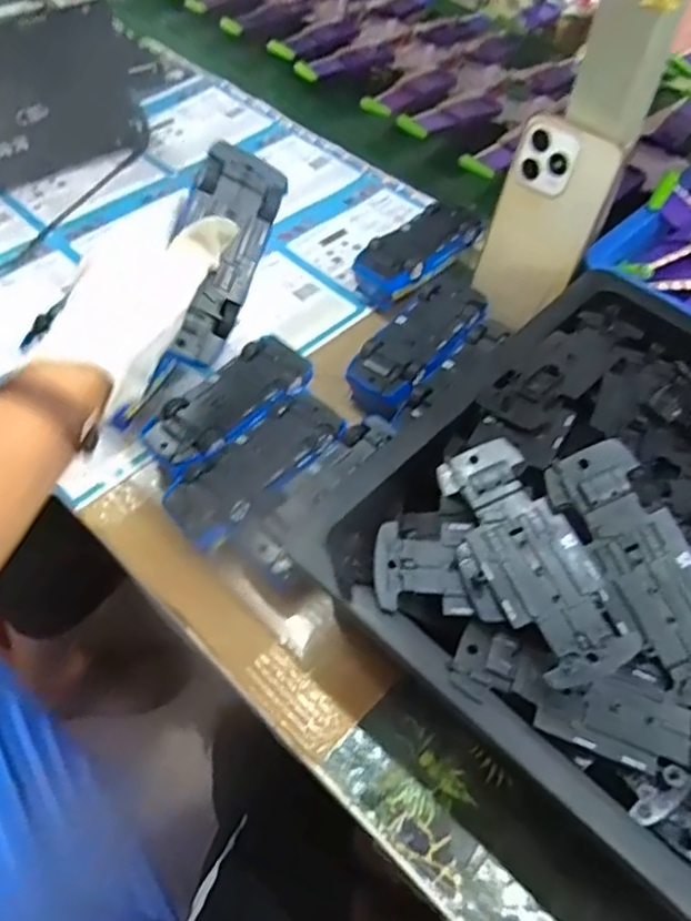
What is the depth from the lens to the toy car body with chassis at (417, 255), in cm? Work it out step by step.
Edges: (358, 290), (473, 212)
Actual span across the view ≈ 12.3 cm
Apparent span = sqrt((473 - 358)^2 + (290 - 212)^2) = 139 px
Focal length ≈ 680 px
Depth = focal length * actual span / apparent span = 680 * 12.3 / 139 = 60.2 cm
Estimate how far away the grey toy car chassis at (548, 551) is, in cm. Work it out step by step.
Edges: (453, 457), (591, 680)
Actual span across the view ≈ 13.1 cm
Apparent span = sqrt((591 - 453)^2 + (680 - 457)^2) = 262 px
Depth = focal length * actual span / apparent span = 680 * 13.1 / 262 = 34.0 cm
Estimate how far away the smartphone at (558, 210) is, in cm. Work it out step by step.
Edges: (580, 129), (508, 329)
Actual span across the view ≈ 16.1 cm
Apparent span = sqrt((580 - 508)^2 + (329 - 129)^2) = 213 px
Depth = focal length * actual span / apparent span = 680 * 16.1 / 213 = 51.4 cm
